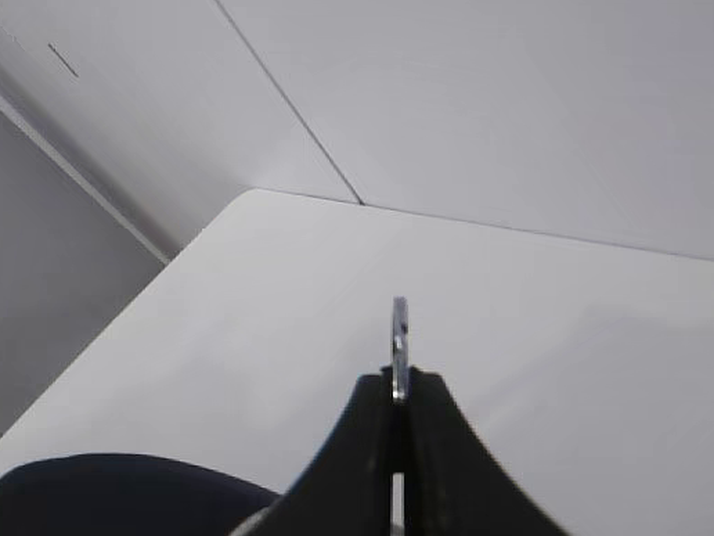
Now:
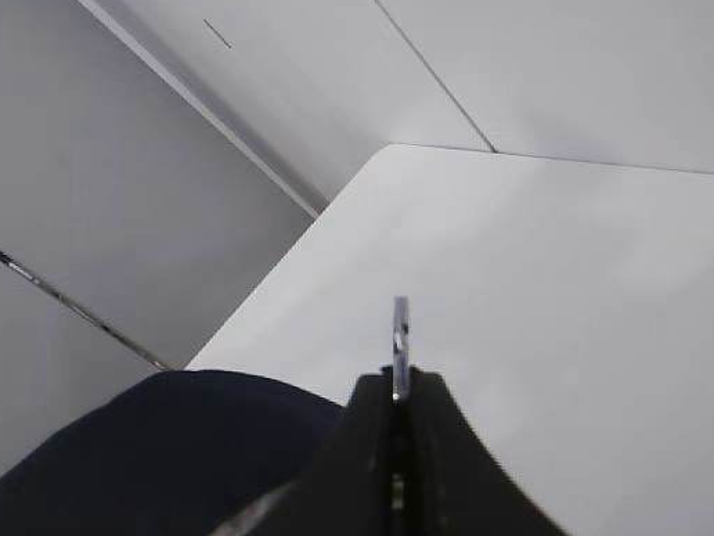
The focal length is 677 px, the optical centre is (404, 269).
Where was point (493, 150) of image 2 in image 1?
[360, 202]
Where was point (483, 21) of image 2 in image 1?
[356, 76]
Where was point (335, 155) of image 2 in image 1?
[190, 197]
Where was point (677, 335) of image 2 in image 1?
[538, 384]
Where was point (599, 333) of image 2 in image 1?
[467, 382]
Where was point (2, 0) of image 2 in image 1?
out of view
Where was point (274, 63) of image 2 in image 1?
[127, 98]
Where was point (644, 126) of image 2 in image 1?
[505, 186]
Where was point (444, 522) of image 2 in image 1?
on the gripper
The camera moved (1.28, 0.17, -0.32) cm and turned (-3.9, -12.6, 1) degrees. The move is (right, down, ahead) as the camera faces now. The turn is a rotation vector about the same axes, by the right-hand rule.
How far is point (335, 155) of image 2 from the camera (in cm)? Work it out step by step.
Same point in image 1: (190, 197)
Lens distortion: small
Without the rotation = (190, 197) rotated by (3.9, 12.6, -1) degrees = (343, 156)
Disparity in x = 343 − 335 = 8 px, too small to triangulate
Depth by eye ≈ 96.9 cm
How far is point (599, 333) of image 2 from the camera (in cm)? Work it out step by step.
Same point in image 1: (467, 382)
Lens distortion: small
Without the rotation = (467, 382) rotated by (3.9, 12.6, -1) degrees = (623, 337)
Disparity in x = 623 − 599 = 24 px
Pixels from centre = 623 − 404 = 219 px
Depth = (focal length × move right − pixels from centre × move ahead) ÷ disparity = (677 × 1.28 − 219 × (-0.32)) ÷ 24 = (866.56 − (-70.08)) ÷ 24 = 936.64 ÷ 24 = 39.0 cm
